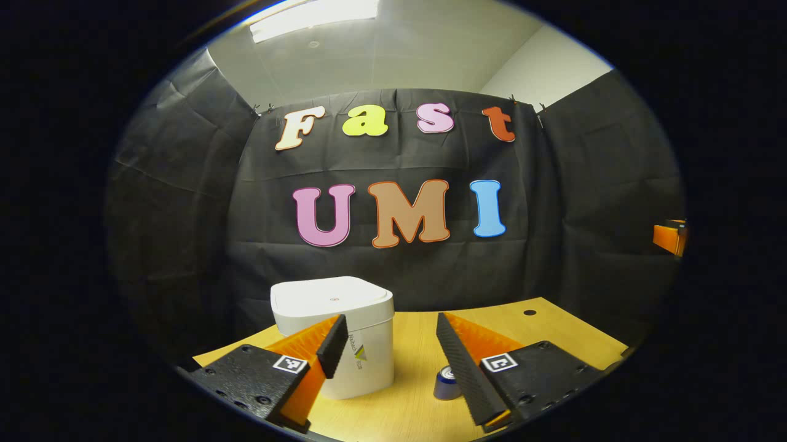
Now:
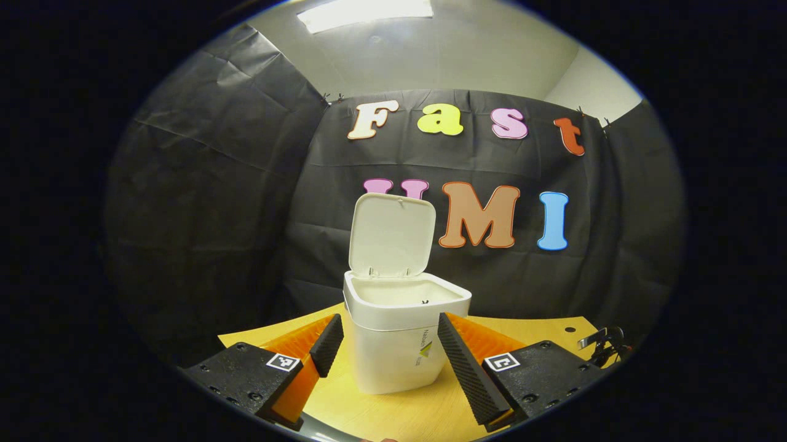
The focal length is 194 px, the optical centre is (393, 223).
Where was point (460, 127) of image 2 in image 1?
[384, 127]
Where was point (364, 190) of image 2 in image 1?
[293, 201]
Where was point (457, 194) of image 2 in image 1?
[383, 194]
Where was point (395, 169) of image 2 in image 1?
[322, 176]
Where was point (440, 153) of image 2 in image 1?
[365, 155]
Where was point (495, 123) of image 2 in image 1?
[421, 119]
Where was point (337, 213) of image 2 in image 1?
[271, 228]
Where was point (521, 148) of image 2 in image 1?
[447, 141]
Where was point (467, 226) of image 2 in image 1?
[398, 225]
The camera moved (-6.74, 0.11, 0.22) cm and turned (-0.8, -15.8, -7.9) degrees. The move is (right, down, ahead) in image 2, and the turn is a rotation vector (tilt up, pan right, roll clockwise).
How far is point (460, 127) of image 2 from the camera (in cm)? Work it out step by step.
In image 1: (384, 127)
Lens distortion: too large to triangulate
Estimated depth ≈ 78.7 cm
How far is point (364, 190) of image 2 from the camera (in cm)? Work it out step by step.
In image 1: (293, 201)
Lens distortion: too large to triangulate
Estimated depth ≈ 90.6 cm
